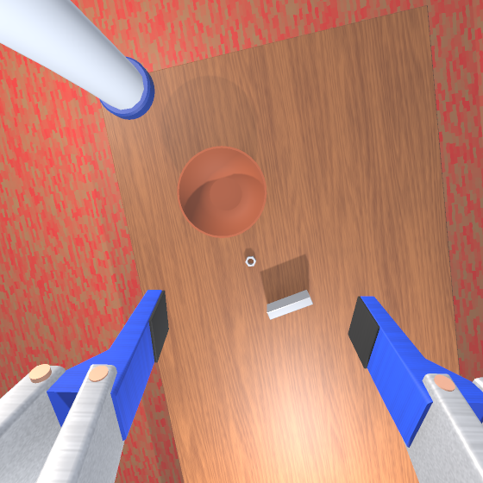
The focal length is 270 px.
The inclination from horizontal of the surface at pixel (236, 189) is 1°.
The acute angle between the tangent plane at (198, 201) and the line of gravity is 46°.
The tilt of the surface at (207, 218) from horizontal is 50°.
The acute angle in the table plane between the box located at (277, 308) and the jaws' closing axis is 25°.
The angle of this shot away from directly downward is 9°.
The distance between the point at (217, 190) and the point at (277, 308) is 22 cm.
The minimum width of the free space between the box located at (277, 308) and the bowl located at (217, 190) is 13 cm.
